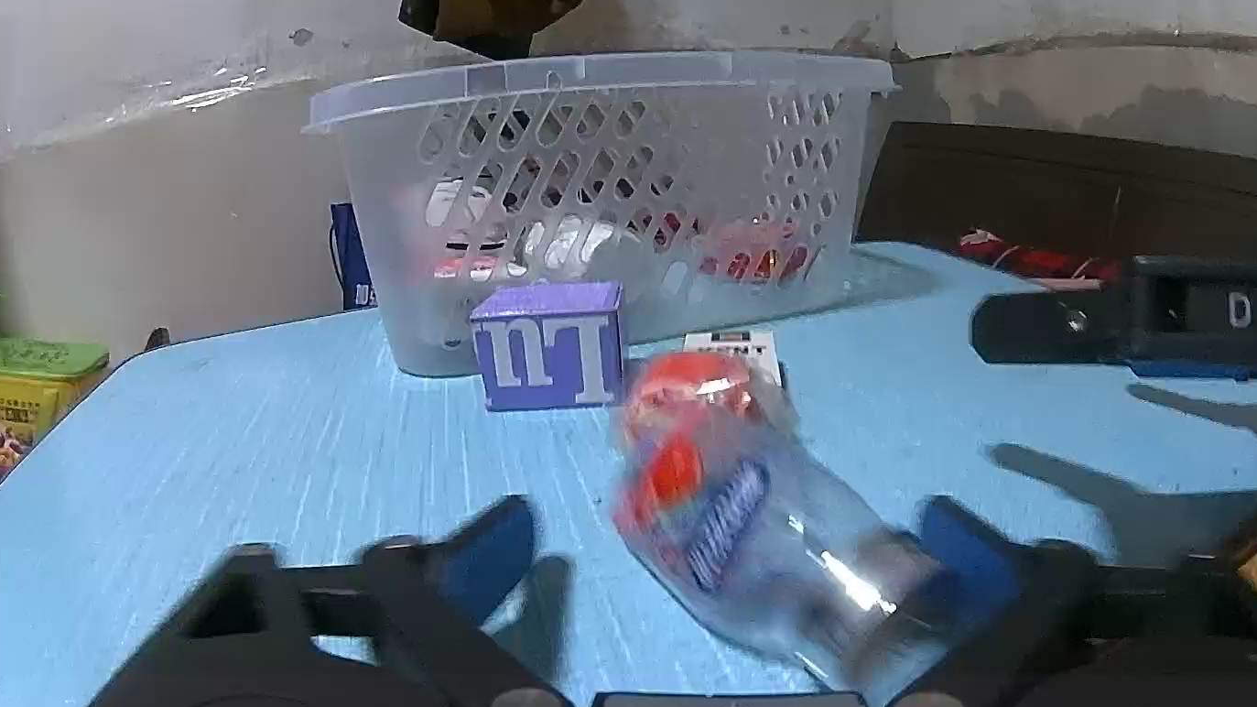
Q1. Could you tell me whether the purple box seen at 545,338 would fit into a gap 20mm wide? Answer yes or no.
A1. no

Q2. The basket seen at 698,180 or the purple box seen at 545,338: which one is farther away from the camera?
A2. basket

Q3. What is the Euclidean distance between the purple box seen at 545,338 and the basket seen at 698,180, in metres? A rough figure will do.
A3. 0.10

